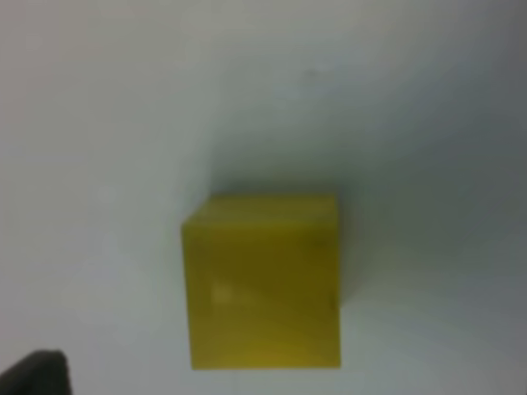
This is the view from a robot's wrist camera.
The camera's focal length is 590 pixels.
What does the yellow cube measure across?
4 centimetres
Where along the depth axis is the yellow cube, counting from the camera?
14 centimetres
